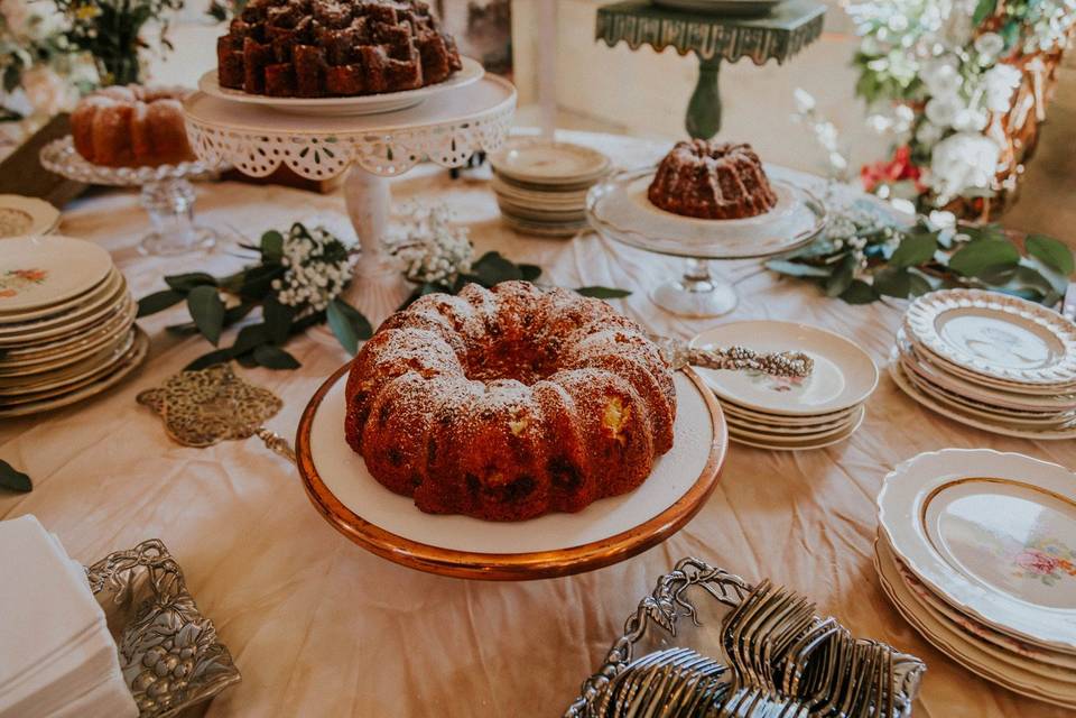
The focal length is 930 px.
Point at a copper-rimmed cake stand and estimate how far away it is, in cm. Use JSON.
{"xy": [525, 537], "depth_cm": 64.3}
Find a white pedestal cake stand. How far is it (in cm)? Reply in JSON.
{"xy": [359, 157], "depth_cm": 89.5}
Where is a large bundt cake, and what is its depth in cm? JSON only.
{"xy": [510, 403], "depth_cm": 66.4}
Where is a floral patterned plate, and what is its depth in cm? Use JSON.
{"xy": [788, 393], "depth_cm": 87.0}
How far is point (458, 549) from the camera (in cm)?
63.1
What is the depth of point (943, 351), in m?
0.89
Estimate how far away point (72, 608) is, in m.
0.58
